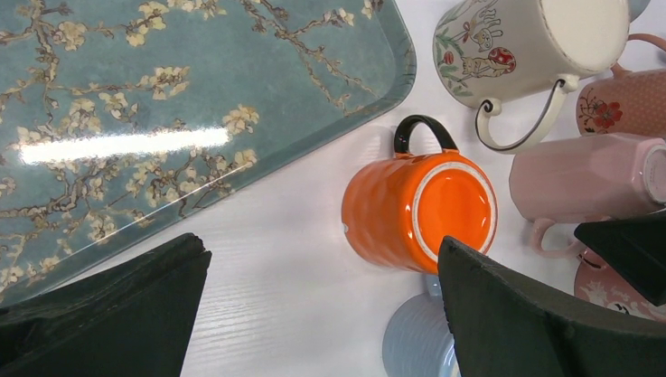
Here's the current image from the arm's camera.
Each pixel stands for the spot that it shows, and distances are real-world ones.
Euclidean point (423, 164)–point (99, 224) ... 21.0 centimeters
camera depth of point (173, 209) ... 26.3 centimeters
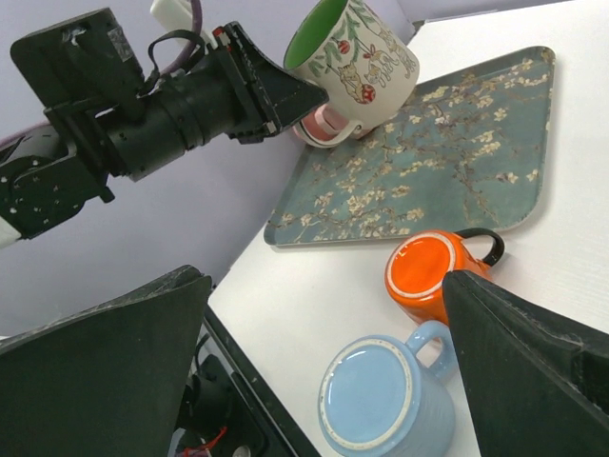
Euclidean point (191, 103)–point (176, 296) ... 25.6 centimeters
camera depth of point (191, 103) ... 34.1 centimeters
